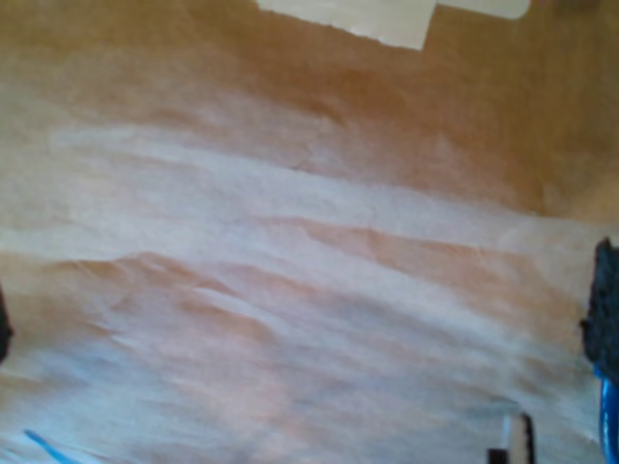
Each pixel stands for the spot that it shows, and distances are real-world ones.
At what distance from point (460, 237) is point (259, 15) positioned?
8.1cm

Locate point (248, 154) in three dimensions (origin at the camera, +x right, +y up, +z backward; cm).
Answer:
(-1.7, 2.3, -16.5)

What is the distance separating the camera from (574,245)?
16.2 cm

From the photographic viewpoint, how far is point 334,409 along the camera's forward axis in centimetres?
24.0

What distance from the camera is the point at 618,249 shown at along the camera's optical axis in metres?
0.122

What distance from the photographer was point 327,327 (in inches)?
8.20

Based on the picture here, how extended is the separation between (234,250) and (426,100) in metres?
0.082

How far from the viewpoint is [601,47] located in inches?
5.03

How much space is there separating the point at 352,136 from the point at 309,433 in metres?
0.150

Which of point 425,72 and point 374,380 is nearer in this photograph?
point 425,72

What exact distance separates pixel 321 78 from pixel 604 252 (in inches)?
2.99

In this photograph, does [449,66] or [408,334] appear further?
[408,334]

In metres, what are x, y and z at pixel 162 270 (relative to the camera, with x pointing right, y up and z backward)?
(-0.052, -0.012, -0.210)

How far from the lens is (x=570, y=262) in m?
0.166

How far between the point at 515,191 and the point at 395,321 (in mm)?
65

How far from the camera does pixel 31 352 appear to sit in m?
0.268

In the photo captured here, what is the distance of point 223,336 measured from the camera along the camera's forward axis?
0.227 meters

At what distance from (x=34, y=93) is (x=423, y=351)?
147 millimetres

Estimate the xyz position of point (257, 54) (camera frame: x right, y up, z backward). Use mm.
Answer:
(-12, 45, -146)

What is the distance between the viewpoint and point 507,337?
0.189 m

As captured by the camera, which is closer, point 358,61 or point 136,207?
point 358,61
